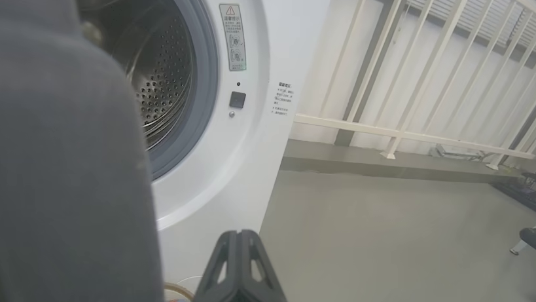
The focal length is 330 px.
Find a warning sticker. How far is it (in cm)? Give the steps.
Pixel: (231, 14)
Opposite edges: (229, 4), (239, 70)
Size in the image = sqrt((239 - 229)**2 + (70 - 4)**2) = 67 px
Actual size ~ 8.0 cm
Depth = focal length * actual size / size in the image = 330 * 8.0 / 67 = 39.4 cm
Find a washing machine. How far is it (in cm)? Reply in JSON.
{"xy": [205, 19], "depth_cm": 39.0}
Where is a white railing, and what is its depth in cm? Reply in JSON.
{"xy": [481, 109], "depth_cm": 175.4}
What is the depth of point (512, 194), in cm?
181.6
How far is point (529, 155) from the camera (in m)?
2.02
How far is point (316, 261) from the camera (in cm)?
93.7
